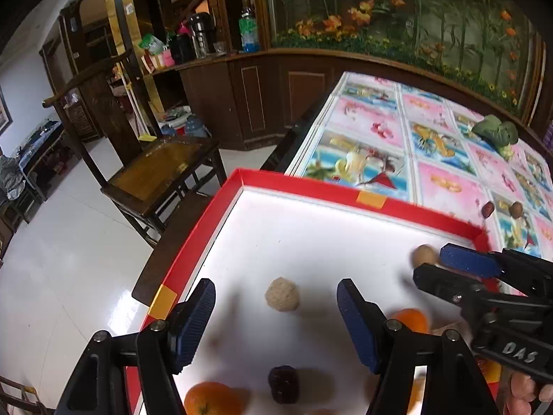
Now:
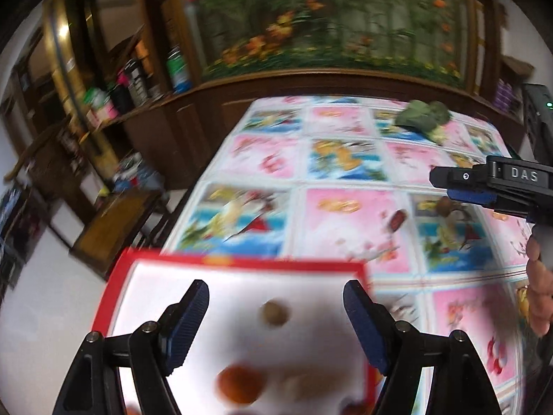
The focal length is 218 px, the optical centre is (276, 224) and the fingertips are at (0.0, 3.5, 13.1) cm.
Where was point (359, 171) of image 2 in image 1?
[454, 160]
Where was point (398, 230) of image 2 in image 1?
[488, 218]
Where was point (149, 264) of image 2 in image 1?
[262, 192]
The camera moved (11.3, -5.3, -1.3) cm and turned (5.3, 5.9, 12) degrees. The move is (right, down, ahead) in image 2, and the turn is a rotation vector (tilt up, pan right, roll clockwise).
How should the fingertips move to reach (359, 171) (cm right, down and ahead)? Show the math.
Same point in image 1: (454, 160)
Lens distortion: too large to triangulate
Depth ≈ 30.9 cm
Right of the camera ≈ 12.6 cm
Down from the camera ≈ -8.1 cm
Offset = (right, down, depth) - fingertips = (12.6, -8.1, 30.9) - (0.0, 3.5, 13.1) = (12.6, -11.6, 17.8) cm
If I closed now, would that point be between the fingertips? no
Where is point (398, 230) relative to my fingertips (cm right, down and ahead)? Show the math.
Same point in image 1: (488, 218)
Lens distortion: too large to triangulate
Depth ≈ 23.1 cm
Right of the camera ≈ 14.6 cm
Down from the camera ≈ 0.7 cm
Offset = (right, down, depth) - fingertips = (14.6, 0.7, 23.1) - (0.0, 3.5, 13.1) = (14.6, -2.8, 10.0) cm
If I closed now, would that point be between the fingertips? no
